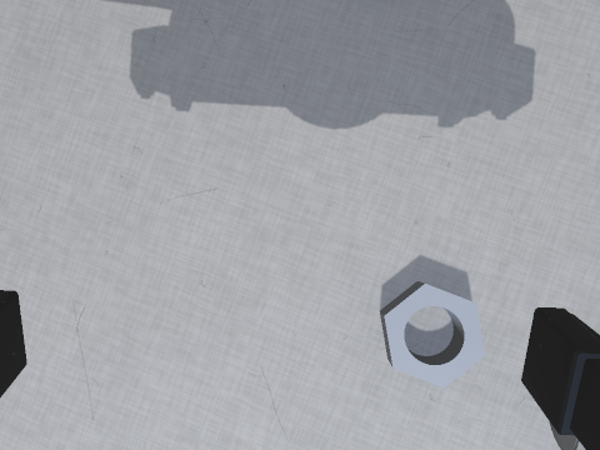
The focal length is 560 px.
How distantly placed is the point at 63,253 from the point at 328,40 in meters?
0.17

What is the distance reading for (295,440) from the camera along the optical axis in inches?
10.30

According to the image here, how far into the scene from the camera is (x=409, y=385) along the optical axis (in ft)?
0.85

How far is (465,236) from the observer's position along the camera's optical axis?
262mm

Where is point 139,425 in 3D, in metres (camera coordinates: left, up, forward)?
(0.077, -0.096, 0.265)

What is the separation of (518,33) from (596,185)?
0.256 ft

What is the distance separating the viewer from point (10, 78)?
27.6cm

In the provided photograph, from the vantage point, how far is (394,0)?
0.881ft

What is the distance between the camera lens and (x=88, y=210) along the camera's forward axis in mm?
271

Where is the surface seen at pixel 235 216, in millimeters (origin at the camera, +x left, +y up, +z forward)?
(31, 4, 267)

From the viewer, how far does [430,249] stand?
263 mm

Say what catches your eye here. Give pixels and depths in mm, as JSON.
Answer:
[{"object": "nut", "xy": [455, 351], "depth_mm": 245}]

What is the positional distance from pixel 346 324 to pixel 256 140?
0.318ft

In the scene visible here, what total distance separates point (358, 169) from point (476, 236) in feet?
0.20

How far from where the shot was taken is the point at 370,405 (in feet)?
0.86
